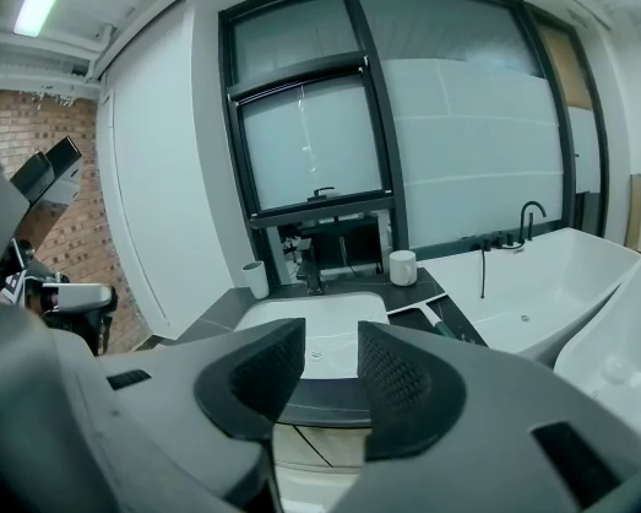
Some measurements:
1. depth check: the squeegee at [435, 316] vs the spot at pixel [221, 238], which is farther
the spot at pixel [221, 238]
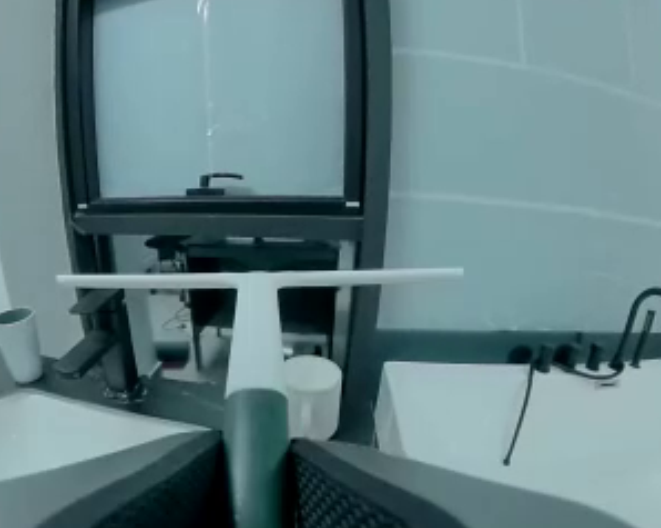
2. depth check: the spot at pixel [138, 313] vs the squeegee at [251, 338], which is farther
the spot at pixel [138, 313]
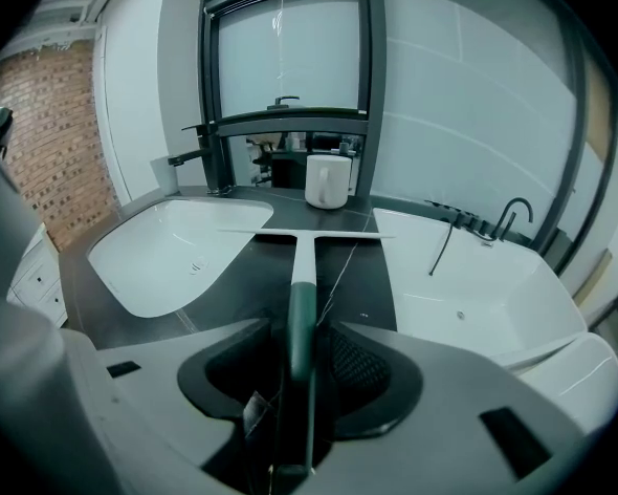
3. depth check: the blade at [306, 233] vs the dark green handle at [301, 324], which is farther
the blade
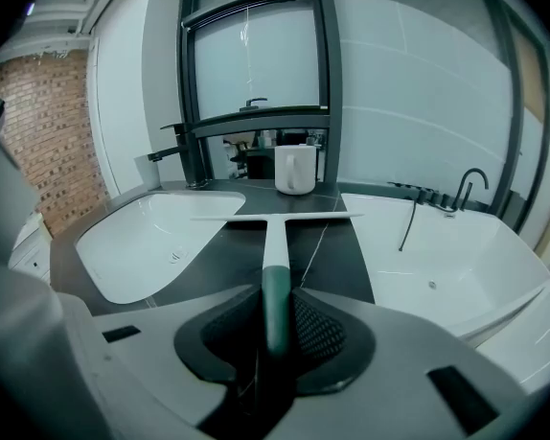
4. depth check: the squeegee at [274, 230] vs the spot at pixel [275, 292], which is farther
the squeegee at [274, 230]
